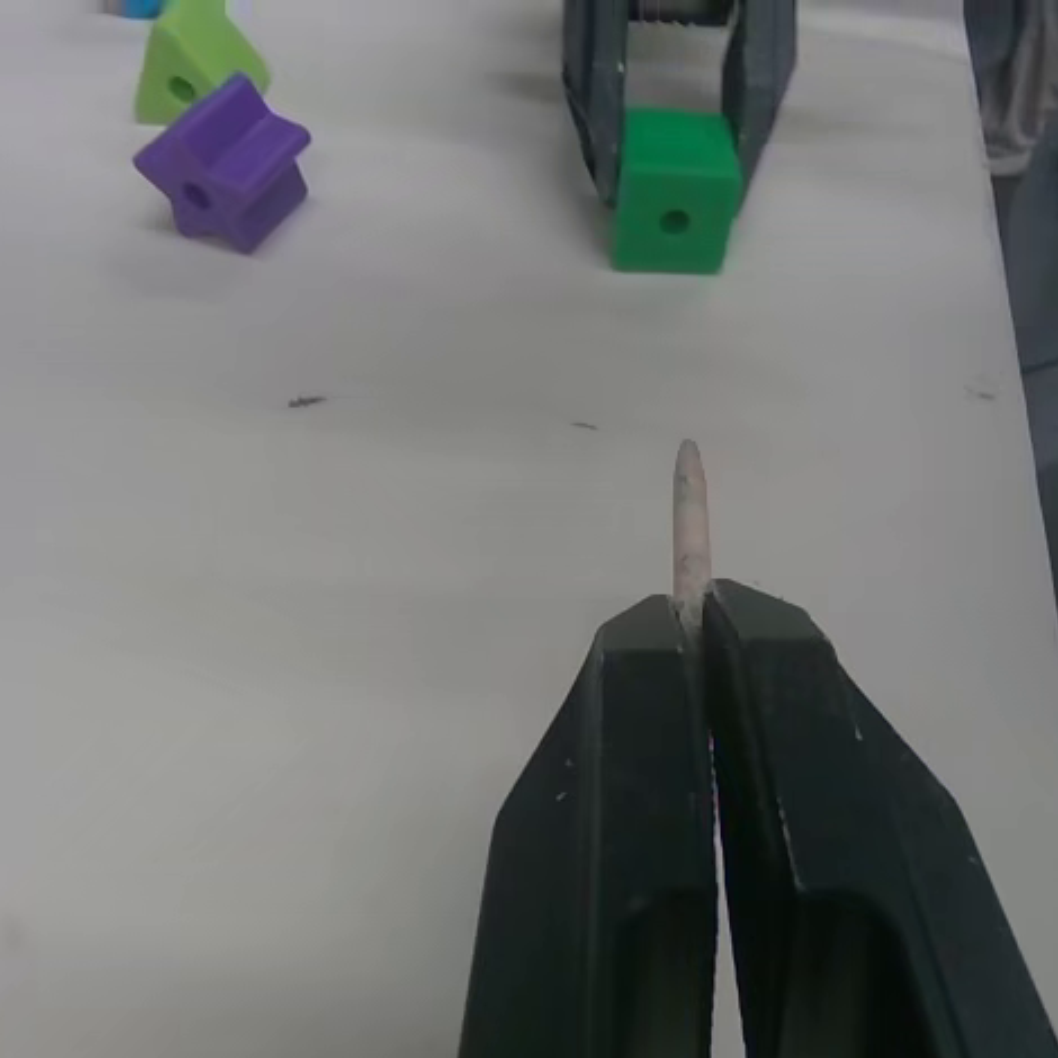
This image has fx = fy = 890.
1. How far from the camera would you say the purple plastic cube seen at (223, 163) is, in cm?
Around 20.9 cm.
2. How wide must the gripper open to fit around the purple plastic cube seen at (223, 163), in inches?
Around 1.5 in.
